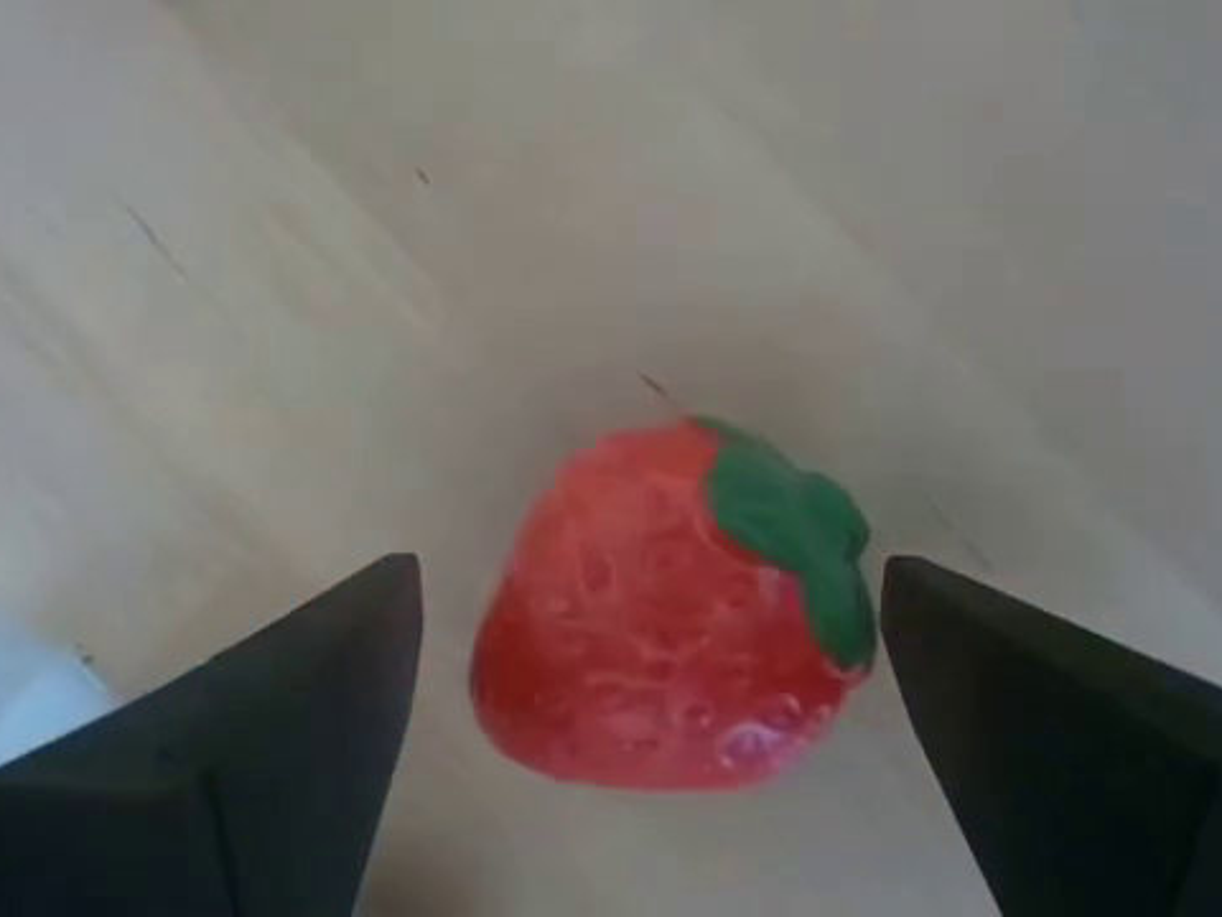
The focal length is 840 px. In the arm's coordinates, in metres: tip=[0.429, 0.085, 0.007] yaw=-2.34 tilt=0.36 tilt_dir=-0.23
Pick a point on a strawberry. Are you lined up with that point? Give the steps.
Strawberry: at (673, 640)
Spot straight below the gripper: (683, 599)
Gap right in the image: about 0.001 m
Gap up in the image: about 0.001 m
Image right, in the arm's axes = (cos(yaw), sin(yaw)) = (cos(-2.34), sin(-2.34)) = (-0.696, -0.718)
Image up, in the arm's axes = (-sin(yaw), cos(yaw)) = (0.718, -0.696)
Move = gap right * image right + gap up * image up = 0.001 * (-0.696, -0.718) + 0.001 * (0.718, -0.696) = (0.000, -0.001) m
New position = tip + move = (0.429, 0.085) + (0.000, -0.001) = (0.429, 0.084) m
Distance to move = sqrt(0.000^2 + (-0.001)^2) = 0.001 m
Lined up (within 0.02 m)? 0.001 < 0.02, so yes
